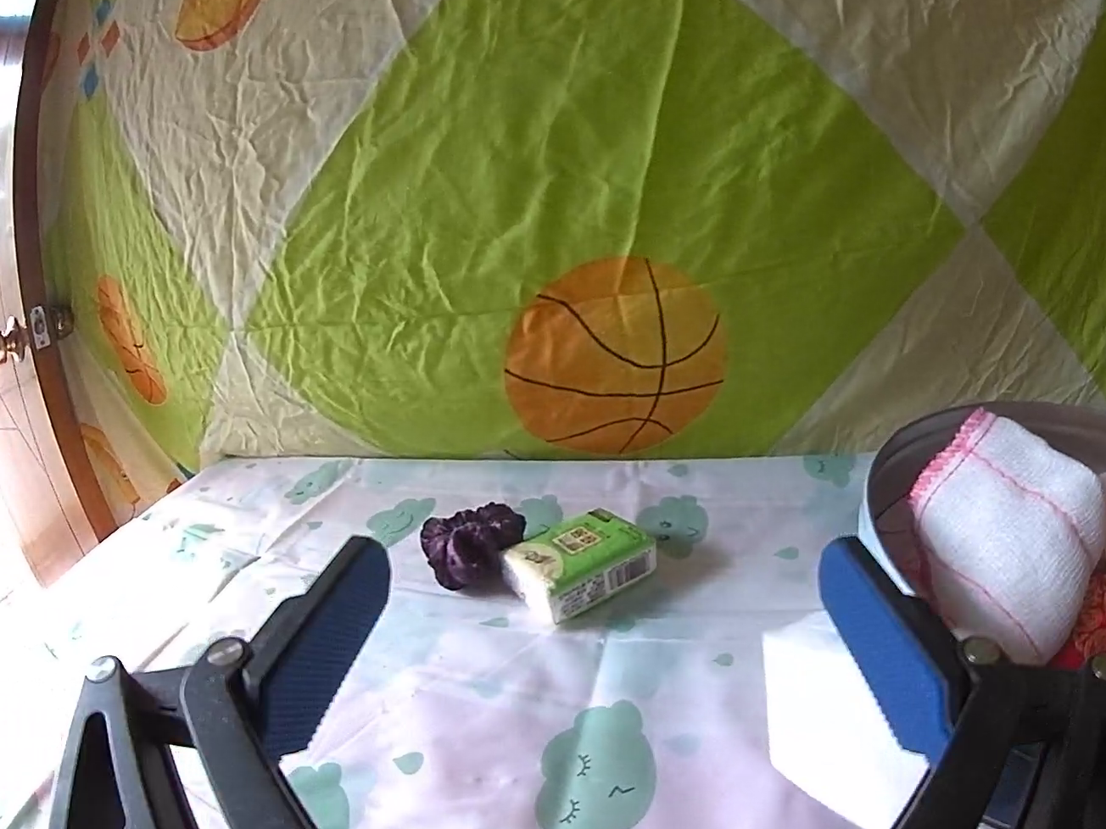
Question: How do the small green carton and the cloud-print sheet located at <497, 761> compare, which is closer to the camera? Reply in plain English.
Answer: The nearer one is the cloud-print sheet.

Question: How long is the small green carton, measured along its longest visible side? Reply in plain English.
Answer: Best guess, 2.8 inches.

